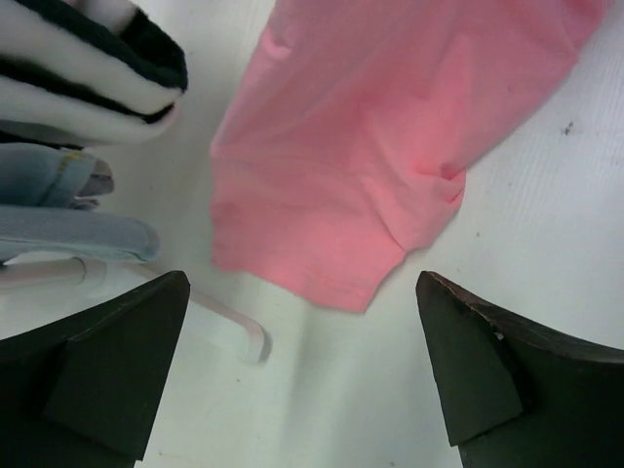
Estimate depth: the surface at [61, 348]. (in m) 0.079
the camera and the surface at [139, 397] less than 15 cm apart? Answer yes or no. yes
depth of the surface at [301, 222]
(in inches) 12.7
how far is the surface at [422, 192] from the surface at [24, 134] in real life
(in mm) 221
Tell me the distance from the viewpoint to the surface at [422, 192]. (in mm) 267
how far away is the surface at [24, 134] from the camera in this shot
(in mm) 146
